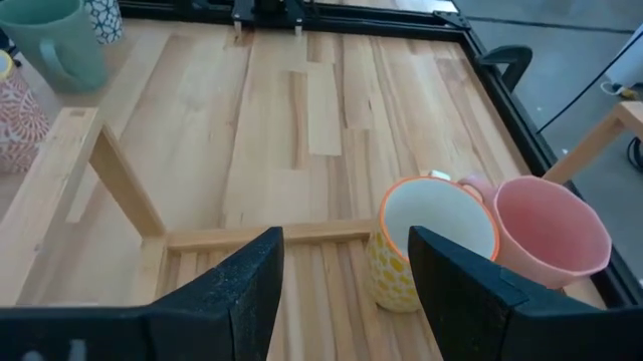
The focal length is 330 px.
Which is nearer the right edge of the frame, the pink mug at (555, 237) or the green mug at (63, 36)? the pink mug
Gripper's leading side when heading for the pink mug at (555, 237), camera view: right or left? right
